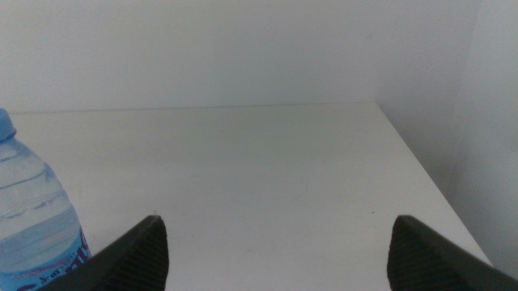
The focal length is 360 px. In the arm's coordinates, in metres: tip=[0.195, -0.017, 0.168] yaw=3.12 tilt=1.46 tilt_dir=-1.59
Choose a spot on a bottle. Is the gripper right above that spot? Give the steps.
Bottle: pixel (36, 226)
Spot straight below the gripper: below the picture
Gap right in the picture ≈ -0.155 m
Gap up in the picture ≈ 0.100 m
Picture right, in the arm's axes = (cos(yaw), sin(yaw)) = (cos(3.12), sin(3.12)) = (-1.000, 0.022)
Picture up, in the arm's axes = (-sin(yaw), cos(yaw)) = (-0.022, -1.000)
Move = gap right × picture right + gap up × picture up = -0.155 × (-1.000, 0.022) + 0.100 × (-0.022, -1.000) = (0.153, -0.103) m
New position = tip + move = (0.195, -0.017) + (0.153, -0.103) = (0.348, -0.120) m
Distance to move = √(0.153² + (-0.103)²) = 0.184 m
Lined up (within 0.02 m)? 0.184 ≥ 0.02, so no
